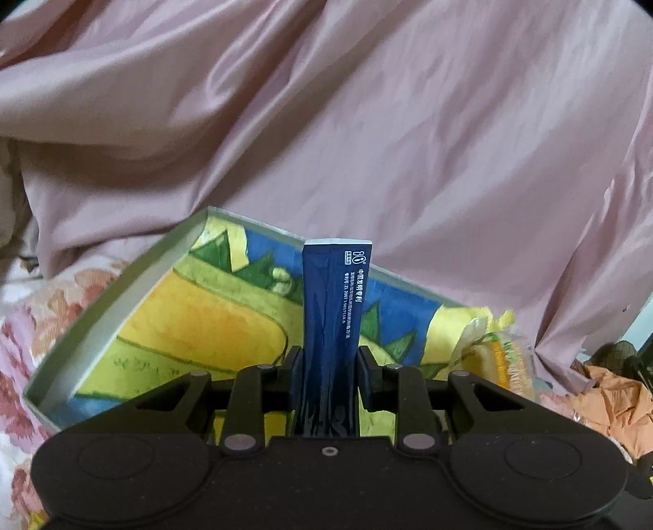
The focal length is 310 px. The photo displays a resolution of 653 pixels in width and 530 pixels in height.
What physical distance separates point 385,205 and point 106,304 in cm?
32.1

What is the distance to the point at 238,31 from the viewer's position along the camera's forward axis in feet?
0.601

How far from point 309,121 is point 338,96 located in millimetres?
49

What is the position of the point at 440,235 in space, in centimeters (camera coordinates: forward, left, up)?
(37.7, -14.5, 5.9)

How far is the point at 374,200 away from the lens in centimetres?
37.1

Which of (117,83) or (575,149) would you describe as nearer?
(117,83)

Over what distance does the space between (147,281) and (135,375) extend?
7.5 cm

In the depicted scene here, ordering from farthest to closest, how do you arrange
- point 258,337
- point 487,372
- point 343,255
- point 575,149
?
point 575,149, point 258,337, point 487,372, point 343,255

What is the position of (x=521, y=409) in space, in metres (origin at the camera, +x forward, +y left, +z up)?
(0.065, -0.052, -0.035)

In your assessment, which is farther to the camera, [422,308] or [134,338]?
[422,308]

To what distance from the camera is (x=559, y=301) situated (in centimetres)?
45.8

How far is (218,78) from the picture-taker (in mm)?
201

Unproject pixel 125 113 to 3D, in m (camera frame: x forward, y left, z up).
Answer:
(0.160, 0.149, 0.122)

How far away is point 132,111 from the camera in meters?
0.163

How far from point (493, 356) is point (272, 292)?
18.8cm

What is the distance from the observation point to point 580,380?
38.5cm

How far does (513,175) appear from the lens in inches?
12.28

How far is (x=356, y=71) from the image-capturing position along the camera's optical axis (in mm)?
311

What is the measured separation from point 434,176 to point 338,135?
12.9 centimetres

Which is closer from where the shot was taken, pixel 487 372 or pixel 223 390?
pixel 223 390

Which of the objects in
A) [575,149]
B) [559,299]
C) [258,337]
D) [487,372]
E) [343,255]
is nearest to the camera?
[343,255]

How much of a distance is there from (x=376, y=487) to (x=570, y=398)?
53.9 centimetres

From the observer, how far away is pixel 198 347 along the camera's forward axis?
0.190m
